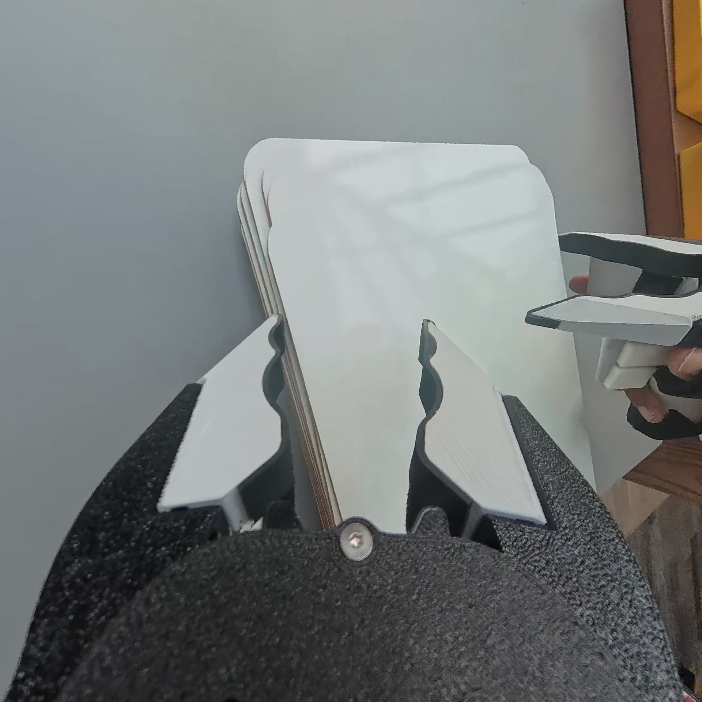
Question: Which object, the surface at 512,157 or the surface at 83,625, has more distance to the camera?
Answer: surface at 512,157

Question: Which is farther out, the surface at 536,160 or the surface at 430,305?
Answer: surface at 536,160

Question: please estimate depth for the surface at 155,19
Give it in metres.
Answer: 0.161

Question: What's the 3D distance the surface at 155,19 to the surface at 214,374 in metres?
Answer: 0.209

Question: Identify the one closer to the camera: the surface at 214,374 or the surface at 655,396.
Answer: surface at 214,374

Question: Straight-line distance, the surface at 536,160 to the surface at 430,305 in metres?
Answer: 0.246

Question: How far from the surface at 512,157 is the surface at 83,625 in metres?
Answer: 0.303

